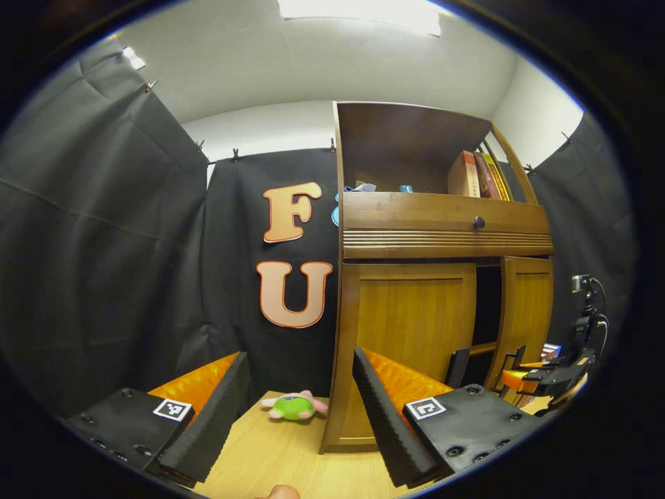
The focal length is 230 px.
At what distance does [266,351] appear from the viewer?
907 mm

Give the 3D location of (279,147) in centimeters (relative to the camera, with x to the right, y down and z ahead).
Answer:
(-29.7, -70.2, 117.6)

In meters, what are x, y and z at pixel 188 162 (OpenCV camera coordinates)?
(-0.646, -0.468, 0.792)

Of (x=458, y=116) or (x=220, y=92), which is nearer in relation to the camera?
(x=458, y=116)

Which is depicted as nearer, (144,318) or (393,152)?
(144,318)

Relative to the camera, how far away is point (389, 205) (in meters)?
0.43

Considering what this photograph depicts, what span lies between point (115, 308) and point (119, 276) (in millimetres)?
109

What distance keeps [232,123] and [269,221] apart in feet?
5.23

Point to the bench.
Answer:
(279, 454)

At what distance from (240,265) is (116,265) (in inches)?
24.07

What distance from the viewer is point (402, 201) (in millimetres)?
426

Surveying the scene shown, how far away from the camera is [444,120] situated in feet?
2.02

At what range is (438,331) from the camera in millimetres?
380

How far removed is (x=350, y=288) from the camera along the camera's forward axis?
40.4 centimetres

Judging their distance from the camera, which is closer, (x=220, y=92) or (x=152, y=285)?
(x=152, y=285)

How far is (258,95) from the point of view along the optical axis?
1735 mm

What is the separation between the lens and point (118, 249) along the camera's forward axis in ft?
1.32

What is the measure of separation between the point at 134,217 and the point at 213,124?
77.19 inches
